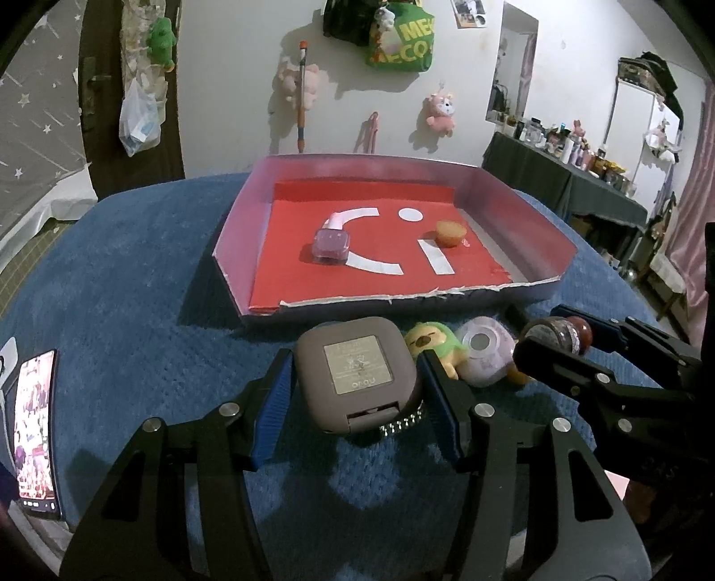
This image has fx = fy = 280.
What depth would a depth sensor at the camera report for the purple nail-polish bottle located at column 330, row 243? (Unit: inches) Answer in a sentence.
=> Along the camera's viewing axis, the purple nail-polish bottle located at column 330, row 243 is 10.1 inches out.
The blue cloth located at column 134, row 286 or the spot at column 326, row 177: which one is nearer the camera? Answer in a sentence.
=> Comparing the blue cloth located at column 134, row 286 with the spot at column 326, row 177, the nearer to the camera is the blue cloth located at column 134, row 286.
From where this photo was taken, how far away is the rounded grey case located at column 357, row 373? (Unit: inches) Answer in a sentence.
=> The camera sees the rounded grey case located at column 357, row 373 at a depth of 4.1 inches.
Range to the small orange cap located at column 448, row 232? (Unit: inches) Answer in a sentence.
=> Measured from the camera, the small orange cap located at column 448, row 232 is 11.7 inches away.
